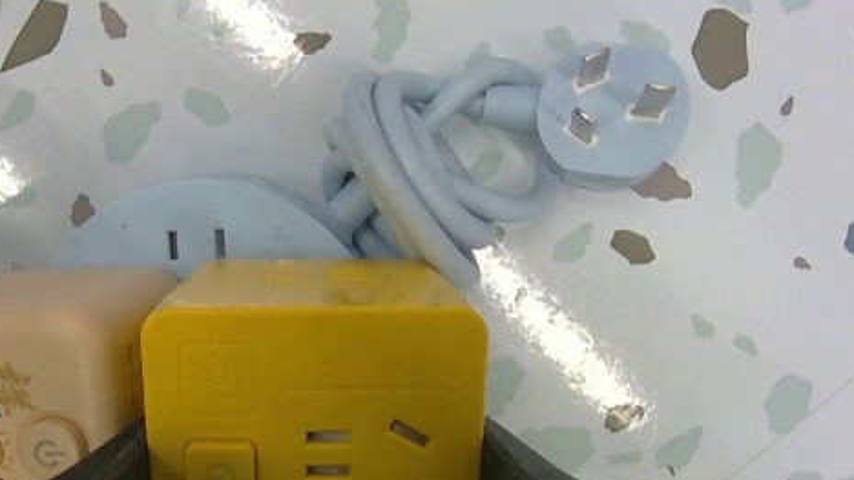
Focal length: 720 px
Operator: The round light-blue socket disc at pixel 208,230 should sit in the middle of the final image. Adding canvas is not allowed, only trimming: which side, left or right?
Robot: Right
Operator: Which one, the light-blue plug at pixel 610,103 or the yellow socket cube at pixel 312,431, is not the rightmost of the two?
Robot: The yellow socket cube
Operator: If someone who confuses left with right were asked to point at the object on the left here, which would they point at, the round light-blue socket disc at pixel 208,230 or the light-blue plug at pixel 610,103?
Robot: The light-blue plug
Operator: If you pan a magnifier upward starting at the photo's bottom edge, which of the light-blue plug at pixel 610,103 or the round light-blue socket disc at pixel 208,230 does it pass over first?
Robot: The round light-blue socket disc
